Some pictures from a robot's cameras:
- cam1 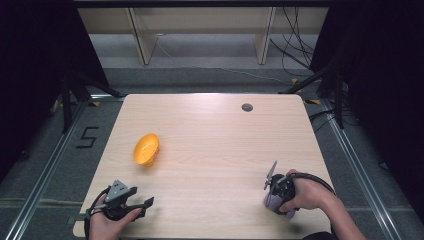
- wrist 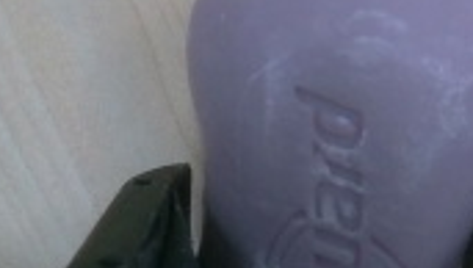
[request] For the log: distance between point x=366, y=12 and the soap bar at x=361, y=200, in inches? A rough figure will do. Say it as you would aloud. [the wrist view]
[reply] One inch
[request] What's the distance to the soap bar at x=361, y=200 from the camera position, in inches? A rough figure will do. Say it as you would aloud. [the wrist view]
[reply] Three inches
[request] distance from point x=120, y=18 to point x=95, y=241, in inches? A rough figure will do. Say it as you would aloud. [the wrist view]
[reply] Two inches
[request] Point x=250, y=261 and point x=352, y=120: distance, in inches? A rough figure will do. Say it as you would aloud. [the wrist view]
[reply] One inch
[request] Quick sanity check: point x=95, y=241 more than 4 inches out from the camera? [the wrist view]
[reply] No
